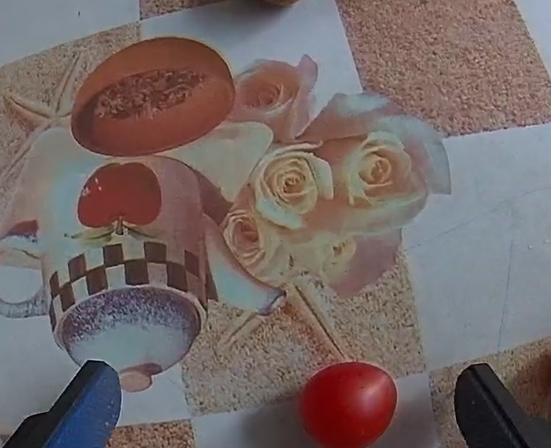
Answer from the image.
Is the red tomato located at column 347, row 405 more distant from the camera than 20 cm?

Nope

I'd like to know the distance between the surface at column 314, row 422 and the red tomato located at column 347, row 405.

The vector from the surface at column 314, row 422 to the red tomato located at column 347, row 405 has a length of 0.9 cm.

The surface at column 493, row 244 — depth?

The z-distance from the camera to the surface at column 493, row 244 is 12.5 cm.

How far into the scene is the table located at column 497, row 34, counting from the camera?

The camera depth at the table located at column 497, row 34 is 13.9 cm.

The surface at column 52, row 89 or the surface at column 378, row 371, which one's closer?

Of the surface at column 378, row 371 and the surface at column 52, row 89, nearest the camera position is the surface at column 378, row 371.

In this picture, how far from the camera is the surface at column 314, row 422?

In camera coordinates, the surface at column 314, row 422 has a depth of 10.4 cm.

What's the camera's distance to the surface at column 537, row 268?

In this image, the depth of the surface at column 537, row 268 is roughly 12.3 cm.

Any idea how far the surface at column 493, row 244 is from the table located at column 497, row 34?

The 3D distance between the surface at column 493, row 244 and the table located at column 497, row 34 comes to 7.2 cm.

